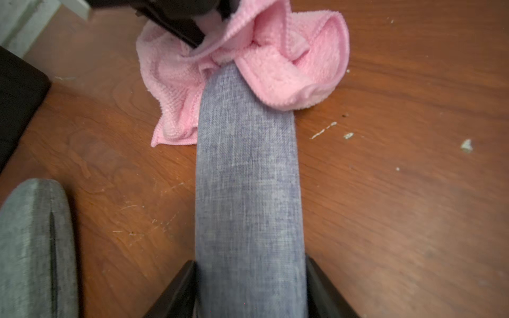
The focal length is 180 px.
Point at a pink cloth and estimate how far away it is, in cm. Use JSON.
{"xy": [289, 51], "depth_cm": 9.5}
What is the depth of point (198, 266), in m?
0.09
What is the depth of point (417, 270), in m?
0.09
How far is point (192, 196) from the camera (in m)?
0.14
